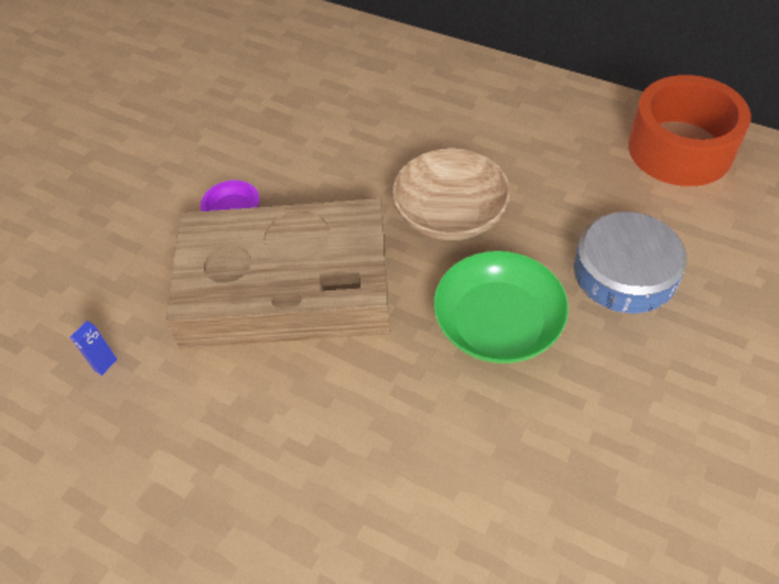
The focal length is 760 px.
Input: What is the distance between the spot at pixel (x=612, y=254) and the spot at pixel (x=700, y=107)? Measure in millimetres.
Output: 216 millimetres
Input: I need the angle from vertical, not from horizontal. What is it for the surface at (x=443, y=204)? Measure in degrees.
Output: 90°
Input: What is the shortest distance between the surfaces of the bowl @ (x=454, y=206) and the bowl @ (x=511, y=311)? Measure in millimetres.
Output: 20 millimetres
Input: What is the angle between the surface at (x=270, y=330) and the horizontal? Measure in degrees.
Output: 90°
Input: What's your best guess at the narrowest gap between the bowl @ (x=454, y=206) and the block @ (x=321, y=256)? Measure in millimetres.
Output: 12 millimetres
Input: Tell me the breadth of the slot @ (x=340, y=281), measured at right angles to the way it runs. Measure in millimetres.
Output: 17 millimetres
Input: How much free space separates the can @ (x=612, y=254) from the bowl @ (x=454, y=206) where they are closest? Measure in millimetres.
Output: 67 millimetres
